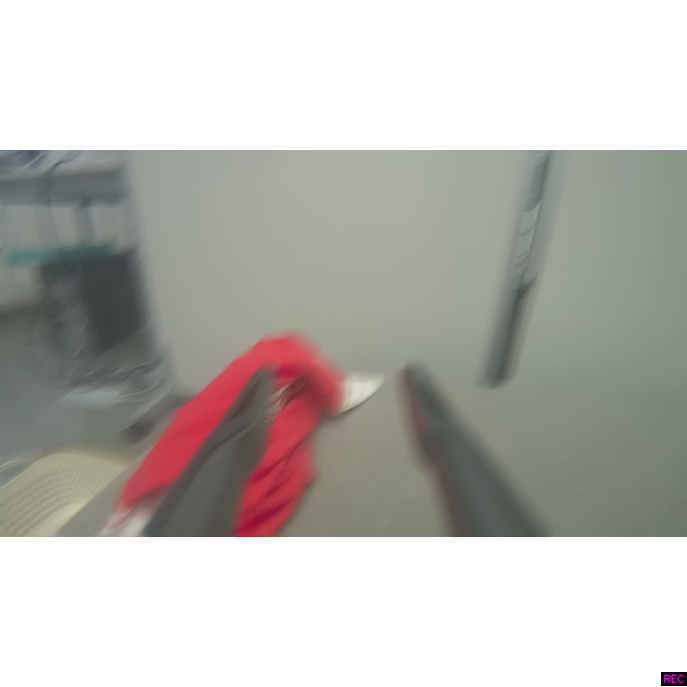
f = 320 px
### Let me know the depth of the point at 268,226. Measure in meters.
The point at 268,226 is at a depth of 0.758 m.

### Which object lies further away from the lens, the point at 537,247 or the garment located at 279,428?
Seen from the camera, of the point at 537,247 and the garment located at 279,428 the further one is the point at 537,247.

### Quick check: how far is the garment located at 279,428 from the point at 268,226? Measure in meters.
The garment located at 279,428 and the point at 268,226 are 0.609 m apart.

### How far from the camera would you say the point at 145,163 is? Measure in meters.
The distance between the lens and the point at 145,163 is 0.761 m.

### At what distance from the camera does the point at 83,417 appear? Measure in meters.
From the look of it, the point at 83,417 is 1.022 m from the camera.

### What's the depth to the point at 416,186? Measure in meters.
The point at 416,186 has a depth from the camera of 0.659 m.

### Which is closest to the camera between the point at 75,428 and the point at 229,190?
Of the two, the point at 75,428 and the point at 229,190, the one nearest the camera is the point at 229,190.

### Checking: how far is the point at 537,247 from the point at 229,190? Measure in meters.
The point at 229,190 lies at a distance from the point at 537,247 of about 0.716 m.

